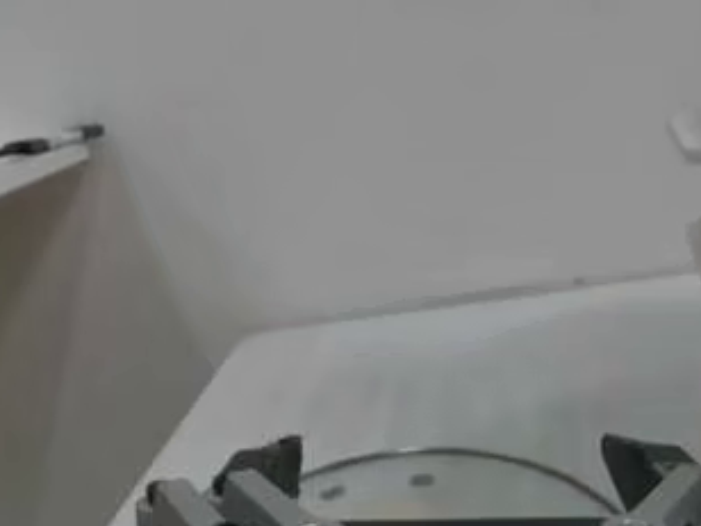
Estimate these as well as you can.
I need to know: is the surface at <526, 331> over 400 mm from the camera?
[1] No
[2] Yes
2
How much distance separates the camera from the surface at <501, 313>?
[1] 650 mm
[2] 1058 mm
1
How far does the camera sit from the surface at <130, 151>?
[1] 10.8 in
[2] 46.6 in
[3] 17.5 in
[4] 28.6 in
4
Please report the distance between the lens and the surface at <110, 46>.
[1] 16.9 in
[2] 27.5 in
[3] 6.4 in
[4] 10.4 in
2
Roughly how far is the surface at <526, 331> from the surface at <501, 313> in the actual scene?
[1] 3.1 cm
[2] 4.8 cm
2
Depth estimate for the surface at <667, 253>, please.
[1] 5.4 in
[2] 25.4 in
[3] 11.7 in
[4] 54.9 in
2
